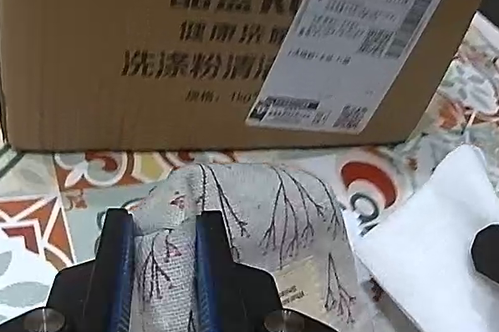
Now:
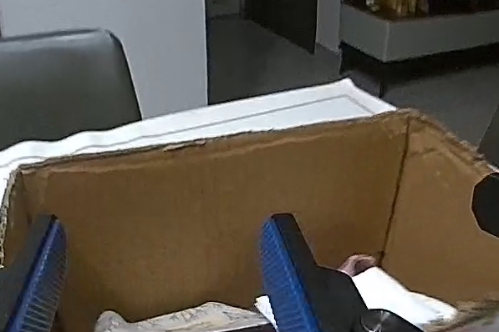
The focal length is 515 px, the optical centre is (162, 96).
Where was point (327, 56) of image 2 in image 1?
out of view
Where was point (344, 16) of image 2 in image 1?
out of view
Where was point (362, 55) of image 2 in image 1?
out of view
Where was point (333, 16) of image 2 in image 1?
out of view
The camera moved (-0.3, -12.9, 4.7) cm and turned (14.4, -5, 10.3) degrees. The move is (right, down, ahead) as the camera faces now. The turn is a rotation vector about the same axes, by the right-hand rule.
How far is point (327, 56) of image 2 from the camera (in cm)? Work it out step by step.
Same point in image 1: out of view, so can't triangulate
Estimated depth ≈ 276.5 cm
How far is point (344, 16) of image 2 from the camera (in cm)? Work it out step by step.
Same point in image 1: out of view, so can't triangulate
Estimated depth ≈ 249.5 cm
